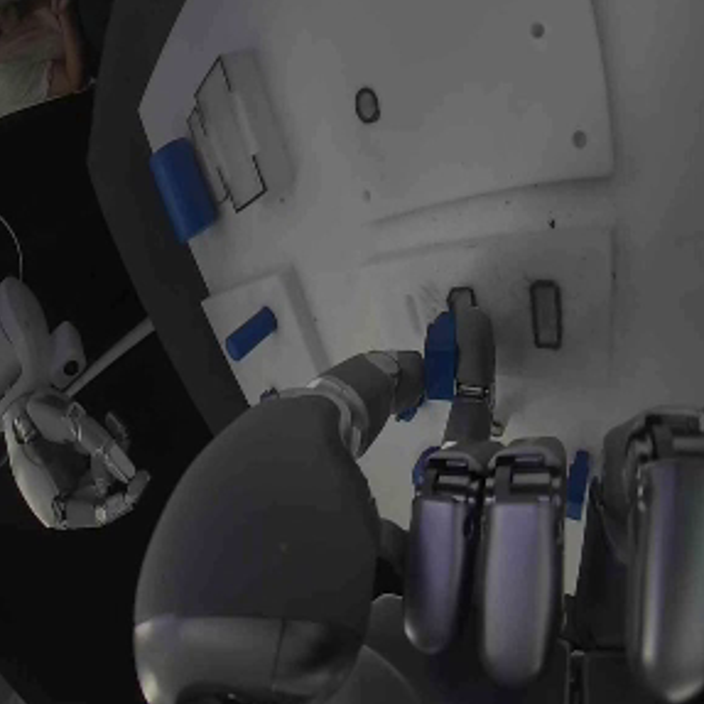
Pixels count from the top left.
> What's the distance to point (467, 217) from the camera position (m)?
roughly 0.134 metres
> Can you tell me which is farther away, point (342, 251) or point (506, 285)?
point (342, 251)
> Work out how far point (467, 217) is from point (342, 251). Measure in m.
roughly 0.080 metres
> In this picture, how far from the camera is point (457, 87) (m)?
roughly 0.104 metres
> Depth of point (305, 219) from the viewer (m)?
roughly 0.200 metres
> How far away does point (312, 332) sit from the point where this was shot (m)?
roughly 0.243 metres
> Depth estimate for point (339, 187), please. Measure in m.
roughly 0.172 metres
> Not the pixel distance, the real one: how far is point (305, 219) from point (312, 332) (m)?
roughly 0.068 metres
